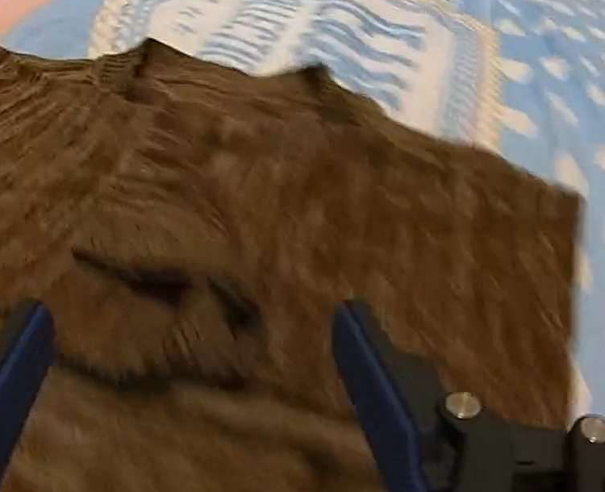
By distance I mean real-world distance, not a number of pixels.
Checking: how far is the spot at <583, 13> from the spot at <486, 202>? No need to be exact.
approx. 17in

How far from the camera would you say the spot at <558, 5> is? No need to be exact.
approx. 20in

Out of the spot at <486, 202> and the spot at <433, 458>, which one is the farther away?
the spot at <486, 202>

